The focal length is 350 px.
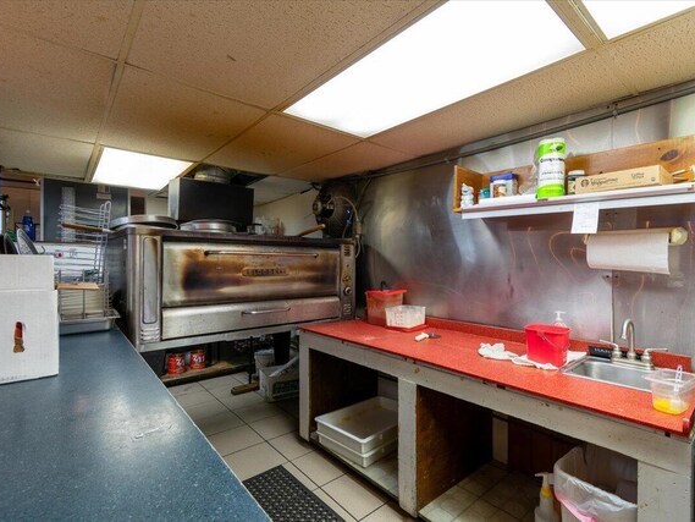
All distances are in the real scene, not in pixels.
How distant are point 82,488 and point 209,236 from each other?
1827 millimetres

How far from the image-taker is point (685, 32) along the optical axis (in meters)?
1.16

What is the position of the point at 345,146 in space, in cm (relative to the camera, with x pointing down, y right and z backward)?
(-79, -1, -243)

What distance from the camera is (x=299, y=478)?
7.14 feet

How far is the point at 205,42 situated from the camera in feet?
4.36

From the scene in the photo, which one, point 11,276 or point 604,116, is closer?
point 11,276

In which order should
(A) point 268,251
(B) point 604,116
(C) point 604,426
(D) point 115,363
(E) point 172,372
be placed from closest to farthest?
(C) point 604,426 → (D) point 115,363 → (B) point 604,116 → (A) point 268,251 → (E) point 172,372

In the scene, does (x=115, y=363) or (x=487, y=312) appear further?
(x=487, y=312)

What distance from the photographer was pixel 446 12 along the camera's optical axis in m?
1.16

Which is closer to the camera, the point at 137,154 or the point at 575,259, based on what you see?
the point at 575,259

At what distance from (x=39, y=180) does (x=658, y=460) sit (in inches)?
182

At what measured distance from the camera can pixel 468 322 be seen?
2380 millimetres

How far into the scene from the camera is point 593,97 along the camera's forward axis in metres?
1.64

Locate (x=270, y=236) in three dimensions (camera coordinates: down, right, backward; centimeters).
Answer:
(-18, -55, -257)

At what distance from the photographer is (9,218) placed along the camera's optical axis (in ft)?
13.0

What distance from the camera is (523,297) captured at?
2.08 meters

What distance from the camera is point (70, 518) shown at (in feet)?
1.84

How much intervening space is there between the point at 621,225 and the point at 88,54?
8.01 feet

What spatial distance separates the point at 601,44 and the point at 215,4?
53.2 inches

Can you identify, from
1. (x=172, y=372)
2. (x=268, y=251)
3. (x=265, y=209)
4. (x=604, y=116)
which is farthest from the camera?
(x=265, y=209)

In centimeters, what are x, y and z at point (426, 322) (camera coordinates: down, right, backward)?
(46, 60, -262)

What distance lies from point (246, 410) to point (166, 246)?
68.4 inches

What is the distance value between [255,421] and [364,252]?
1.72 m
